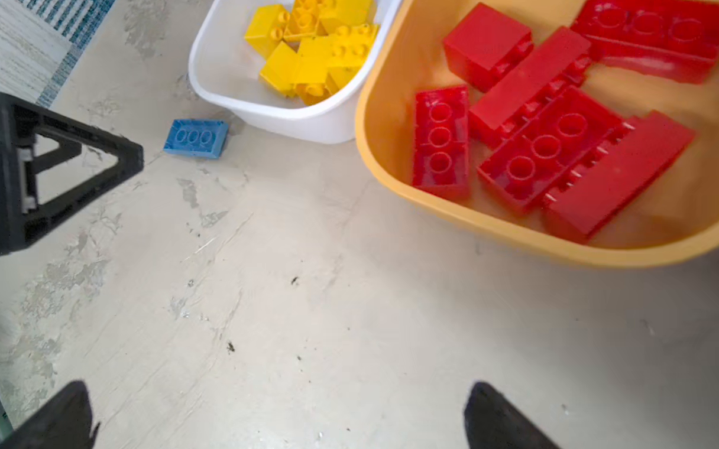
hey which is further back, the surface at x=171, y=109 or the surface at x=561, y=96
1) the surface at x=561, y=96
2) the surface at x=171, y=109
2
What's the distance from my viewpoint to the surface at x=80, y=431?
1) 84 mm
2) 32 mm
3) 52 mm
4) 135 mm
1
Compute the depth of the surface at x=200, y=90 in camera coordinates.
1) 395 mm
2) 279 mm
2
In terms of depth, which comes first from the camera: the surface at x=167, y=179 or the surface at x=622, y=36?
1) the surface at x=622, y=36
2) the surface at x=167, y=179
1
